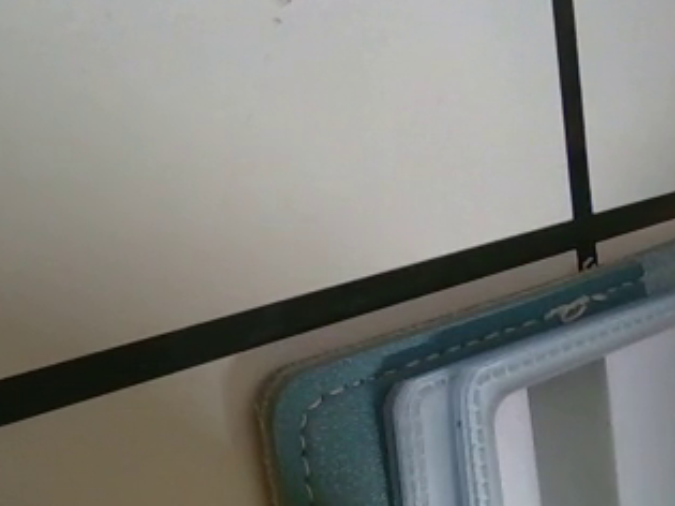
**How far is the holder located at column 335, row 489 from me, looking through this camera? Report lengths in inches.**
3.5in

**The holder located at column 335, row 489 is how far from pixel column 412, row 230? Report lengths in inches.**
1.2in

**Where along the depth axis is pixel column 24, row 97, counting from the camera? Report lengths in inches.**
2.9in

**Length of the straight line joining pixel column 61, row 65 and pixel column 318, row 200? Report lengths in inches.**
1.1in

